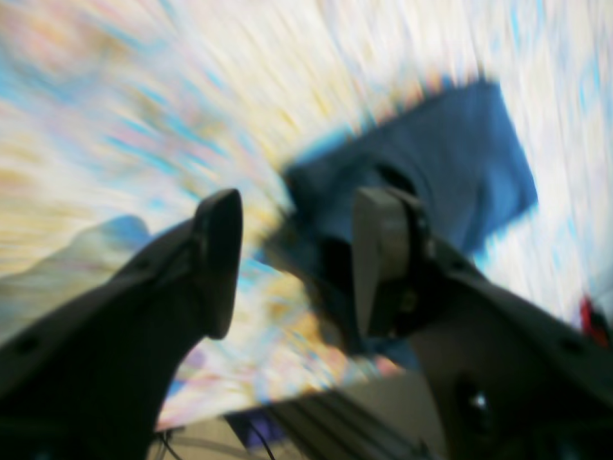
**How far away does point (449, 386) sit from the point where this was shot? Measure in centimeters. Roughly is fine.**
About 8 centimeters.

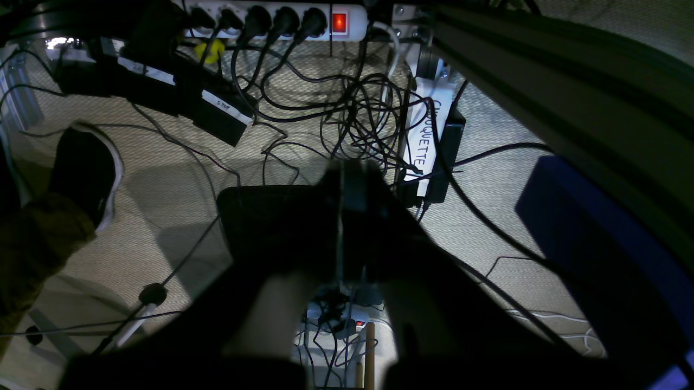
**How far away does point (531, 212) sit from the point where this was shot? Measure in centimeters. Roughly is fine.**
About 18 centimeters.

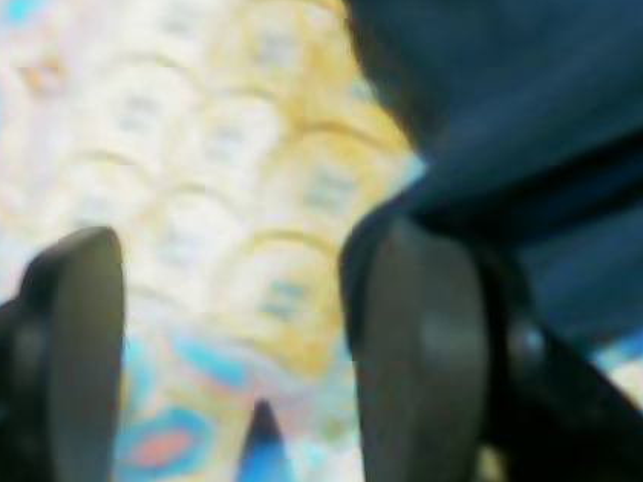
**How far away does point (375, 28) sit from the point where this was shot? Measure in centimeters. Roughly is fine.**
About 21 centimeters.

